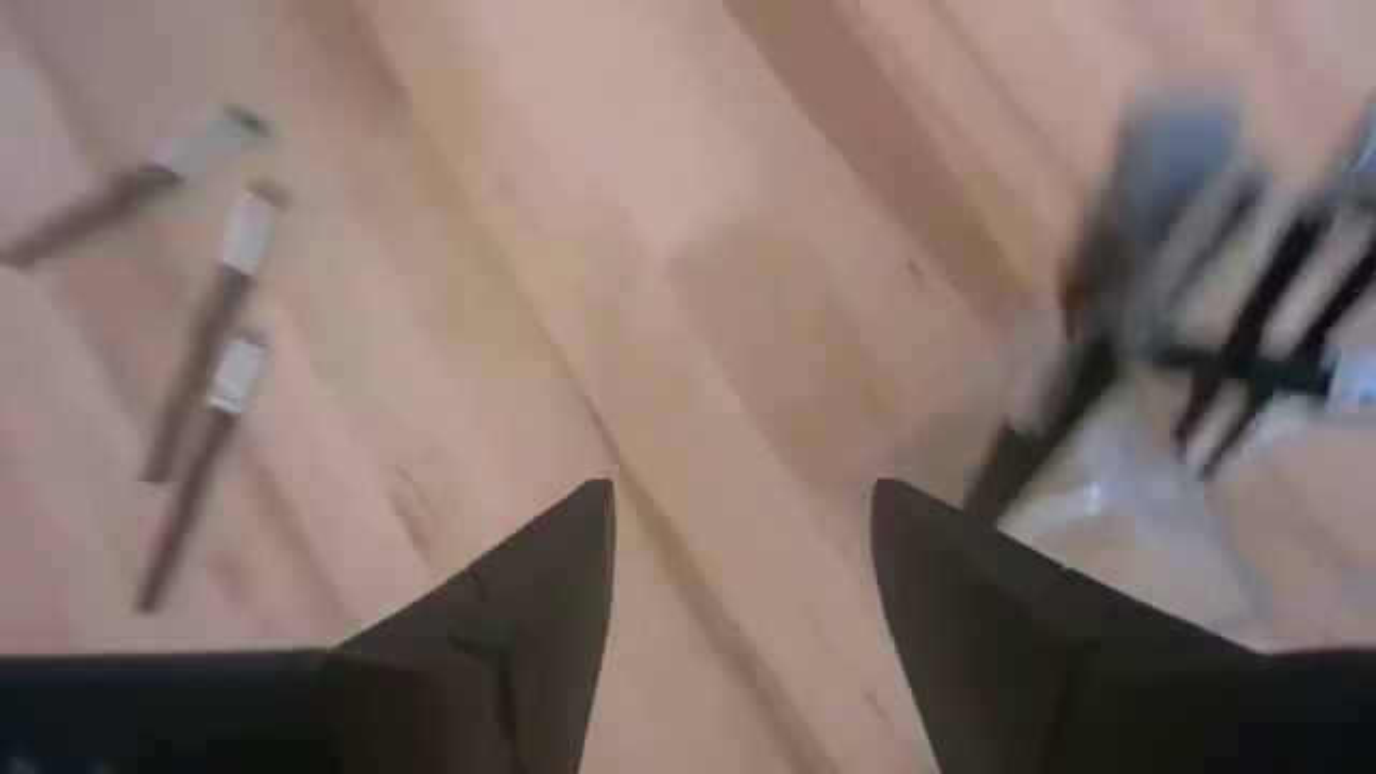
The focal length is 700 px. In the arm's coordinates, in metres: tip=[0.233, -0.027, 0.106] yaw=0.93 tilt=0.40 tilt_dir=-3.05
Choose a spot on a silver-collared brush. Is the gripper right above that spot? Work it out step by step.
Silver-collared brush: pixel (222, 138)
Spot straight below the gripper: (817, 426)
Error right in the image ≈ -0.232 m
Error up in the image ≈ 0.107 m
Image right, in the arm's axes = (cos(yaw), sin(yaw)) = (cos(0.93), sin(0.93)) = (0.598, 0.802)
Image up, in the arm's axes = (-sin(yaw), cos(yaw)) = (-0.802, 0.598)
Move = error right · image right + error up · image up = -0.232 · (0.598, 0.802) + 0.107 · (-0.802, 0.598) = (-0.225, -0.122) m
New position = tip + move = (0.233, -0.027) + (-0.225, -0.122) = (0.008, -0.149) m
Distance to move = √((-0.225)² + (-0.122)²) = 0.256 m
Lined up (within 0.02 m)? 0.256 ≥ 0.02, so no
